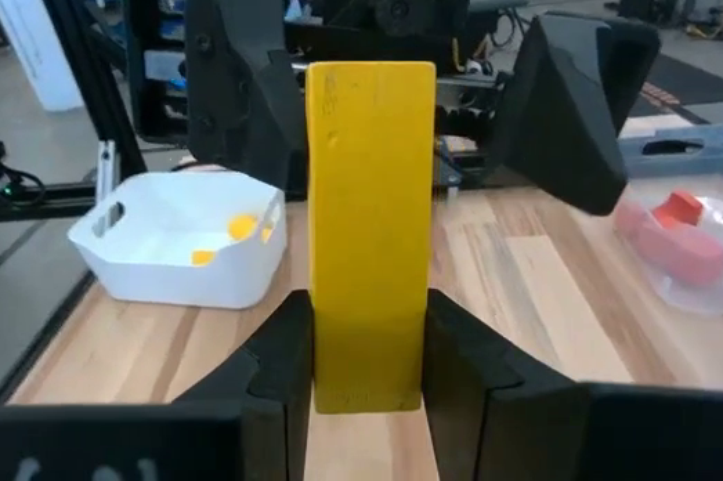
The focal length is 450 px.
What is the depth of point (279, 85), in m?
0.131
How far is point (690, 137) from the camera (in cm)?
48.9
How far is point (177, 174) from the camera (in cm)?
51.4
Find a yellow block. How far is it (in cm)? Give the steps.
Position in the image: (369, 98)
Endpoints: (370, 62), (370, 411)
Size in pixels = 411 - 62 = 349 px
True size ≈ 7.2 cm
Distance = focal length * true size / size in pixels = 450 * 7.2 / 349 = 9.3 cm
